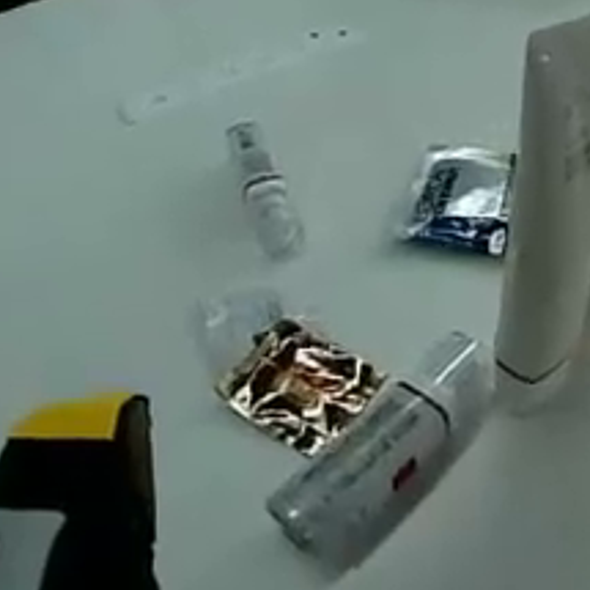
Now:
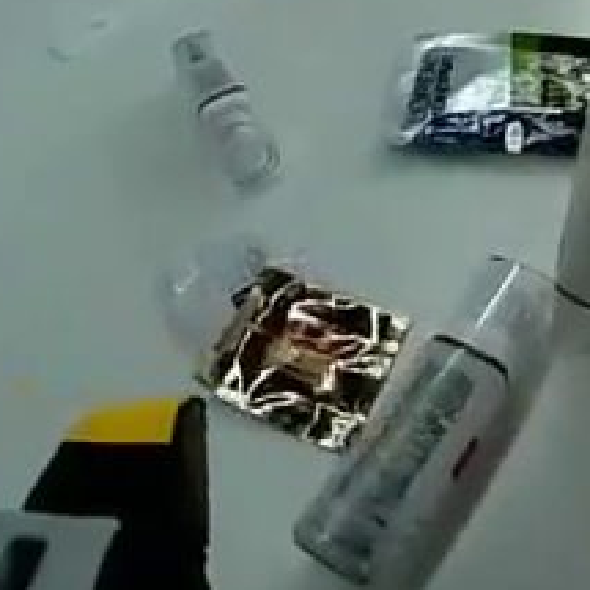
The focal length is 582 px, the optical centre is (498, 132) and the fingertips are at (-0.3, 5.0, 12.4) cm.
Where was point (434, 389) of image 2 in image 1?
[392, 422]
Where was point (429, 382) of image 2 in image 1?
[389, 416]
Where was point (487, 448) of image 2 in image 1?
[424, 473]
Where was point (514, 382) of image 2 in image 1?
[453, 430]
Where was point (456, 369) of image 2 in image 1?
[411, 410]
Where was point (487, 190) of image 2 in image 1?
[470, 283]
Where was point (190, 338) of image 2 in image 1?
[214, 361]
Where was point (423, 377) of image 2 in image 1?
[384, 410]
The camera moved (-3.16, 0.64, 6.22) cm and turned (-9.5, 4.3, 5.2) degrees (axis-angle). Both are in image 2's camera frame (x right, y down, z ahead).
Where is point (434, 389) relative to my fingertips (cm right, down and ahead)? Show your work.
Match in image 1: (392, 422)
Lens distortion: too large to triangulate
Depth by eye ≈ 16.1 cm
Right of the camera ≈ -1.9 cm
Down from the camera ≈ 7.7 cm
From the fingertips = (right, down, depth) - fingertips = (-1.9, 7.7, 16.1) - (-0.3, 5.0, 12.4) = (-1.6, 2.7, 3.7) cm
If I closed now, would that point be between the fingertips? no
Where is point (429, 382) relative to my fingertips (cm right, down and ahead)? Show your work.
Match in image 1: (389, 416)
Lens distortion: too large to triangulate
Depth by eye ≈ 16.3 cm
Right of the camera ≈ -2.1 cm
Down from the camera ≈ 7.5 cm
From the fingertips = (right, down, depth) - fingertips = (-2.1, 7.5, 16.3) - (-0.3, 5.0, 12.4) = (-1.8, 2.5, 3.9) cm
If I closed now, would that point be between the fingertips? no
